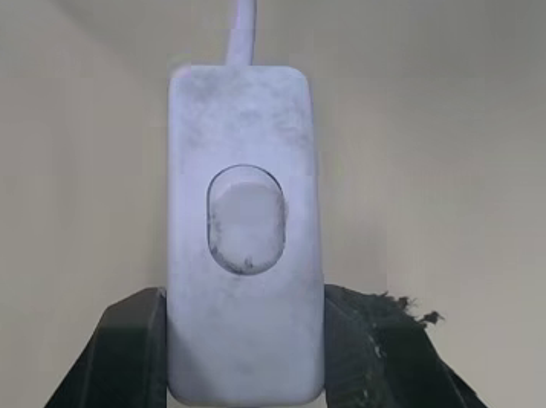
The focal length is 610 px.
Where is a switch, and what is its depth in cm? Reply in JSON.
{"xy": [243, 266], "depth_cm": 9.3}
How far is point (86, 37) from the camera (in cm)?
24.3
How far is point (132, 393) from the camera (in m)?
0.071
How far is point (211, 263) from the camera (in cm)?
9.4
